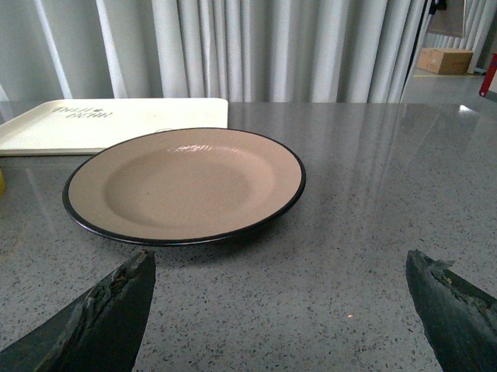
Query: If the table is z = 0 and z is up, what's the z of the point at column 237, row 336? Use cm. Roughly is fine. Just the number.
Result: 0
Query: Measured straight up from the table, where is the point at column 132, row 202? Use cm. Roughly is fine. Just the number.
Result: 2
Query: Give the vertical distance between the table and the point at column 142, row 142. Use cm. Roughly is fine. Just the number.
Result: 5
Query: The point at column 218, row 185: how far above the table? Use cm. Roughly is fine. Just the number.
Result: 2
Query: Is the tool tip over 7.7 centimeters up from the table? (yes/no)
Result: Yes
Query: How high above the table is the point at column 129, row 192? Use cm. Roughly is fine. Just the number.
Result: 2
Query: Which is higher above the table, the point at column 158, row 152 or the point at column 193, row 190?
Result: point at column 158, row 152
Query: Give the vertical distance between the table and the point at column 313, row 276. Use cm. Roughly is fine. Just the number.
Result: 0
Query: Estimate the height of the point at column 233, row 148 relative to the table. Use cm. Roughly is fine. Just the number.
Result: 4
